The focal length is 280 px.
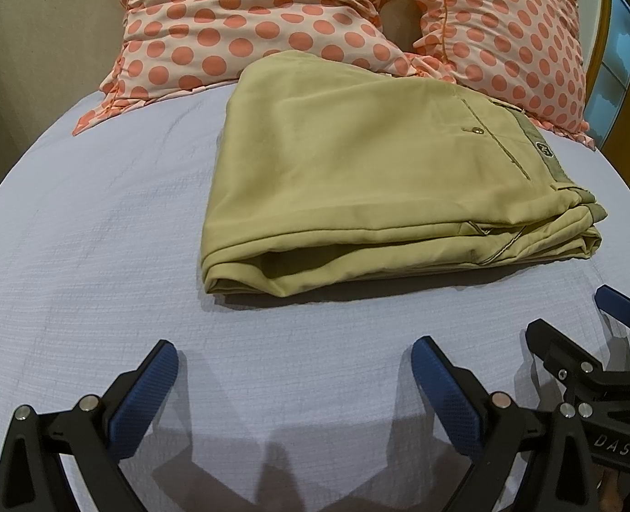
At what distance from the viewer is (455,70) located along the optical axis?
0.320 metres

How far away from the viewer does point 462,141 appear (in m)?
0.193

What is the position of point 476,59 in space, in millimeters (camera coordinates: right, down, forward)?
(247, -293, 289)

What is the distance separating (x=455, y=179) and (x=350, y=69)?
0.539ft

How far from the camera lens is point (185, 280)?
0.133 metres

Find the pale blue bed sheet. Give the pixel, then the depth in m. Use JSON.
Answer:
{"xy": [83, 250], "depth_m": 0.140}

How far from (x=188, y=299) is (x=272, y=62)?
23.6 centimetres

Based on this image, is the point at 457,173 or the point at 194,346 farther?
the point at 457,173

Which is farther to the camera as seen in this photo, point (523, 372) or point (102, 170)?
point (102, 170)

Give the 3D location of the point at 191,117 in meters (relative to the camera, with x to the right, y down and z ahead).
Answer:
(-0.121, -0.140, 0.236)

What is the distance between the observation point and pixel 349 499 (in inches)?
3.13

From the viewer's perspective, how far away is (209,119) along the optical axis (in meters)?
0.231

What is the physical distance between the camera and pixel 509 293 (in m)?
0.138

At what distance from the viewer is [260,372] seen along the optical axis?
0.110m

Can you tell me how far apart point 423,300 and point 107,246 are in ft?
0.619

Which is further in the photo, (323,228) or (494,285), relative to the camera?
(494,285)

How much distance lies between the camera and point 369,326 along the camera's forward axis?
4.92 inches

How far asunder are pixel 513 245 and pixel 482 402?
108 mm
